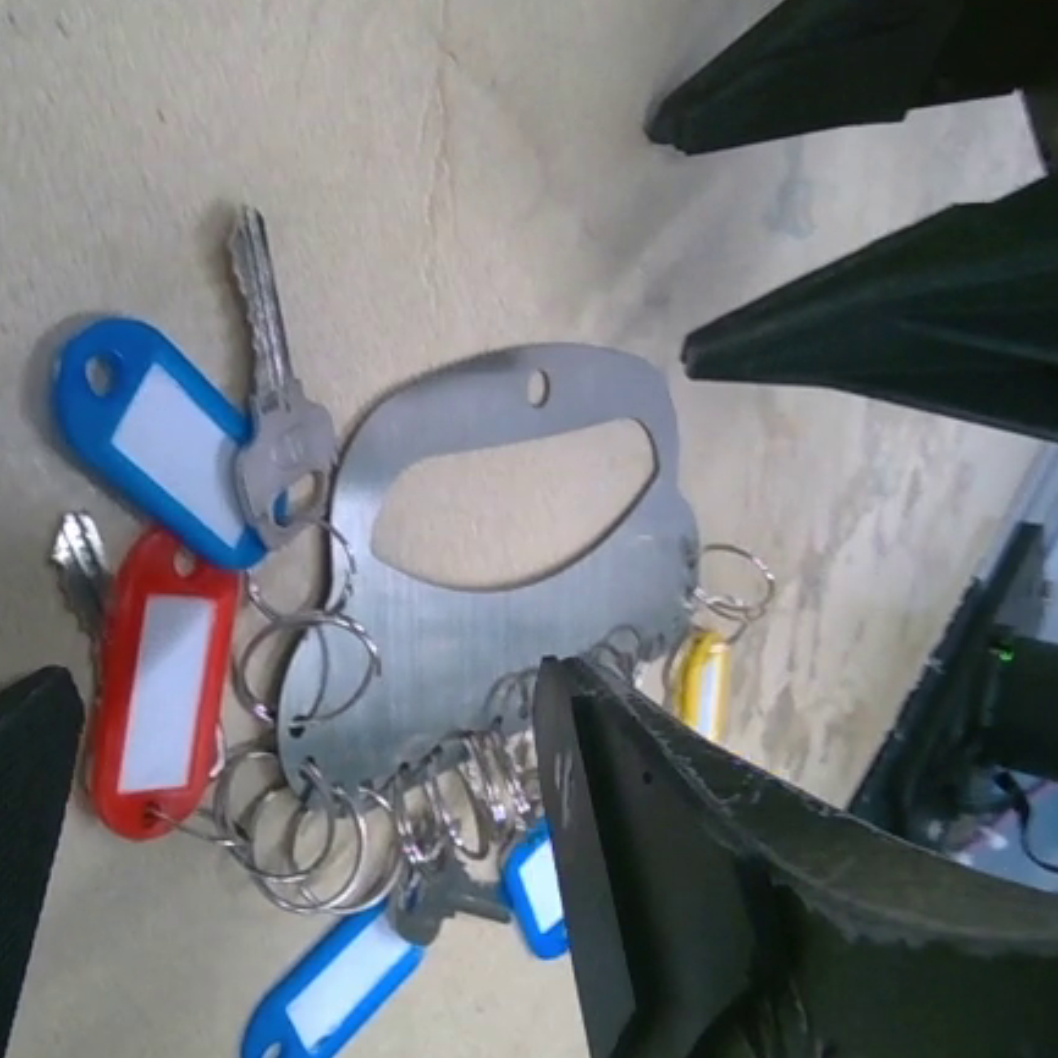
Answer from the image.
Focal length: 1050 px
Question: From the camera, which is not to the left of the other, the red tag @ column 174, row 594 or the blue tag @ column 529, row 910?
Answer: the blue tag

Question: To have a horizontal scan of the image reach the blue-tagged key @ column 155, row 428 before the blue tag @ column 529, row 910, should it begin at the left or right edge?
Answer: left

Question: Reading the image line by line, starting at the top like a page of text, which of the blue-tagged key @ column 155, row 428 or the blue tag @ column 529, row 910 comes later?
Answer: the blue tag

